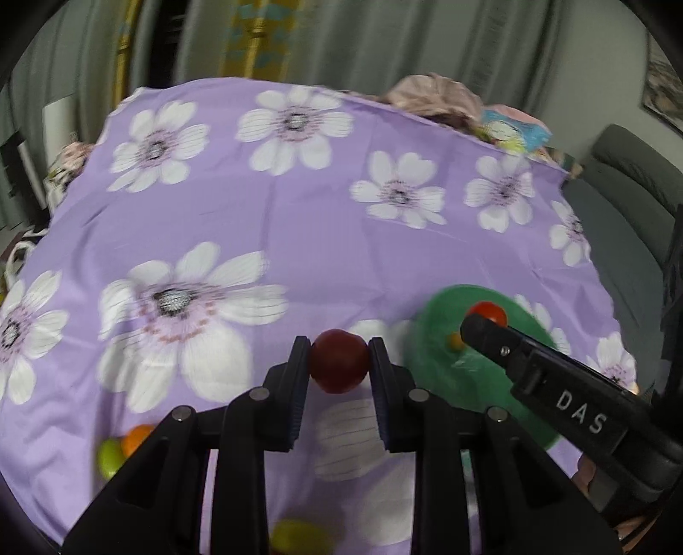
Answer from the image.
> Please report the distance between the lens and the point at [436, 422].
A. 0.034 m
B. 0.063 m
B
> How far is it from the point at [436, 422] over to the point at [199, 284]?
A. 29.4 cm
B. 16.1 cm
A
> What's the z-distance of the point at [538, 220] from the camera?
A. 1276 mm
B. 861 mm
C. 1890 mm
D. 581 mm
D
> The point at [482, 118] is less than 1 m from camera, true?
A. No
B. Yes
B
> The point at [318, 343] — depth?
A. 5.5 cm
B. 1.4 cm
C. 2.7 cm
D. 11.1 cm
D
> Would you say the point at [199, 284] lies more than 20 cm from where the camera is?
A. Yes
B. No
A
